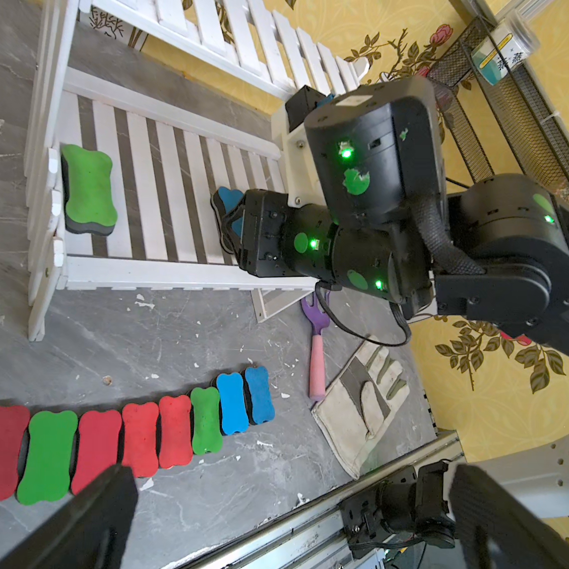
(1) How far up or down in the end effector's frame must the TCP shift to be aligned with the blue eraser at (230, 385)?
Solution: 21.6 centimetres down
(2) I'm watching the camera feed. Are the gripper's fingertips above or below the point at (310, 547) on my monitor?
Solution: above
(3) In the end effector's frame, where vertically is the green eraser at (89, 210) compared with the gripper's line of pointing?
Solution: 2.1 centimetres up
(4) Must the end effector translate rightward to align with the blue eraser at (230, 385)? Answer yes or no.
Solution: no
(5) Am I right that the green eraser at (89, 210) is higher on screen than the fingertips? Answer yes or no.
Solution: yes
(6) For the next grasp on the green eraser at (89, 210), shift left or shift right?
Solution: left
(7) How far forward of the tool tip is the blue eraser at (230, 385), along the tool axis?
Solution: 28.5 centimetres
